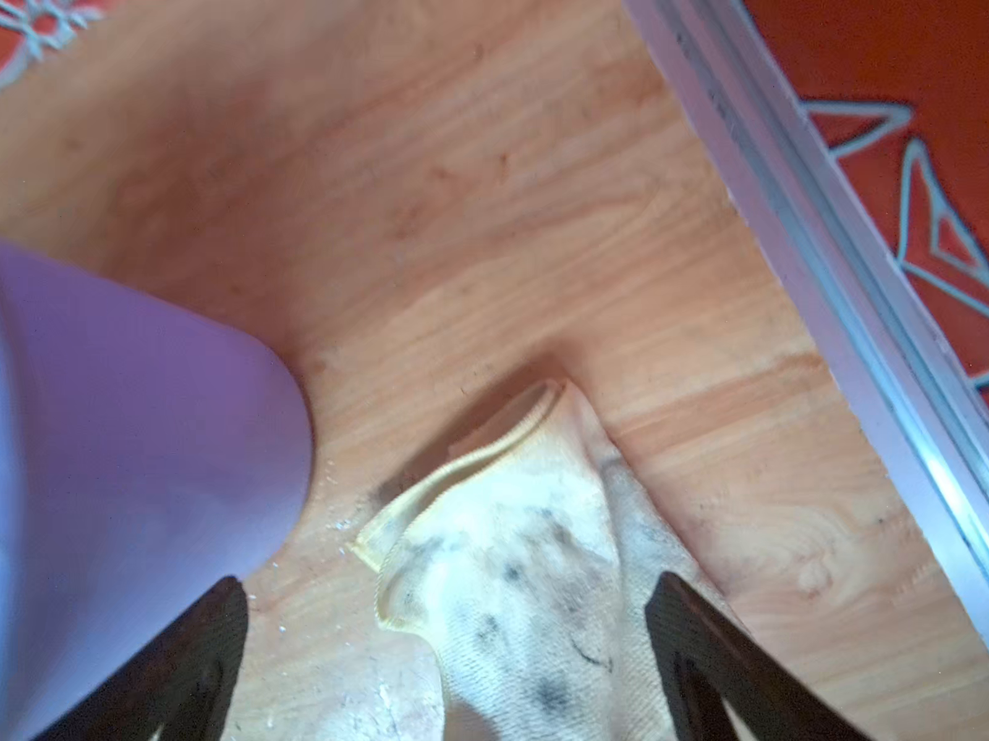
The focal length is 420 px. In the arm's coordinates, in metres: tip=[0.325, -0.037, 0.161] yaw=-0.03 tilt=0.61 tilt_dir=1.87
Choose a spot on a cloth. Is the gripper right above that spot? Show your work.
Cloth: at (518, 554)
Spot straight below the gripper: (505, 496)
Error right in the image ≈ 0.007 m
Error up in the image ≈ -0.029 m
Image right, in the arm's axes = (cos(yaw), sin(yaw)) = (cos(-0.03), sin(-0.03)) = (1.000, -0.030)
Image up, in the arm's axes = (-sin(yaw), cos(yaw)) = (0.030, 1.000)
Move = error right × image right + error up × image up = 0.007 × (1.000, -0.030) + (-0.029) × (0.030, 1.000) = (0.006, -0.029) m
Target = tip + move = (0.325, -0.037) + (0.006, -0.029) = (0.331, -0.066) m
Length of the move = √(0.006² + (-0.029)²) = 0.030 m
Lined up (within 0.02 m)? 0.030 ≥ 0.02, so no
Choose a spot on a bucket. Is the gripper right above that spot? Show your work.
Bucket: at (89, 430)
Spot straight below the gripper: (505, 496)
Error right in the image ≈ -0.106 m
Error up in the image ≈ 0.034 m
Image right, in the arm's axes = (cos(yaw), sin(yaw)) = (cos(-0.03), sin(-0.03)) = (1.000, -0.030)
Image up, in the arm's axes = (-sin(yaw), cos(yaw)) = (0.030, 1.000)
Move = error right × image right + error up × image up = -0.106 × (1.000, -0.030) + 0.034 × (0.030, 1.000) = (-0.105, 0.037) m
Target = tip + move = (0.325, -0.037) + (-0.105, 0.037) = (0.220, 0.000) m
Length of the move = √((-0.105)² + 0.037²) = 0.111 m
Lined up (within 0.02 m)? 0.111 ≥ 0.02, so no
